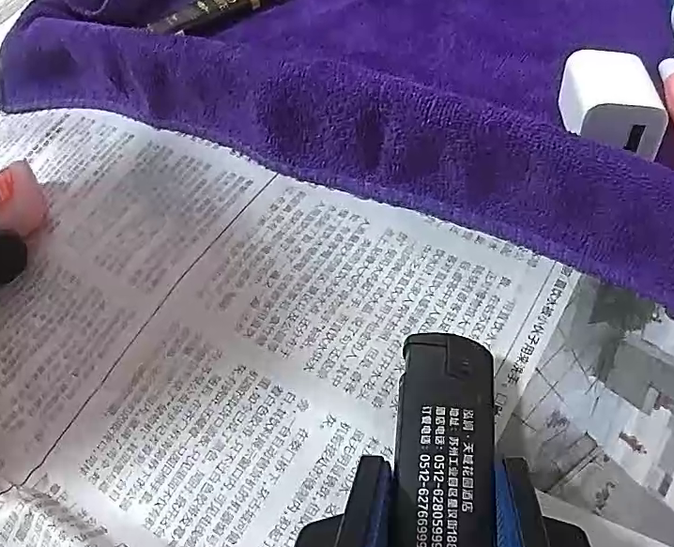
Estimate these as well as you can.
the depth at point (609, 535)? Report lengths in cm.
10.7
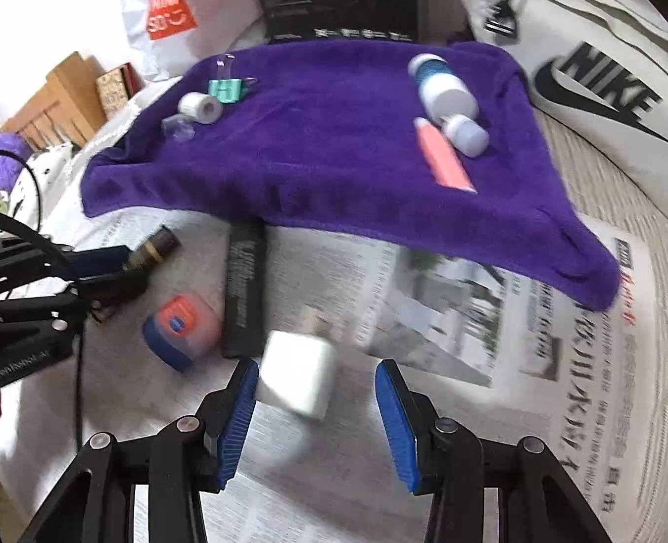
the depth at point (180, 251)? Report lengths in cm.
17.5
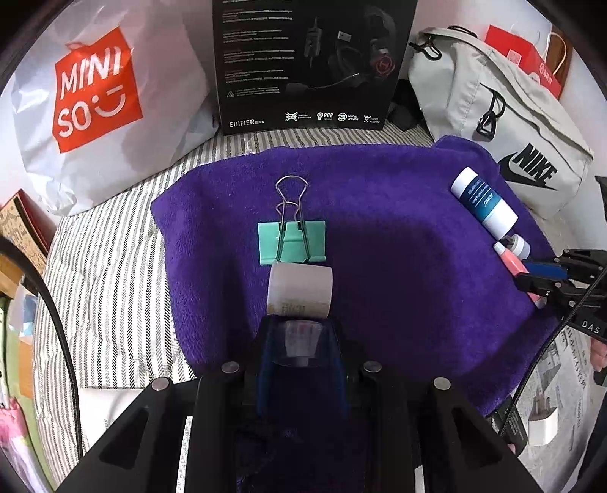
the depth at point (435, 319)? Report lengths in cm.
13.4
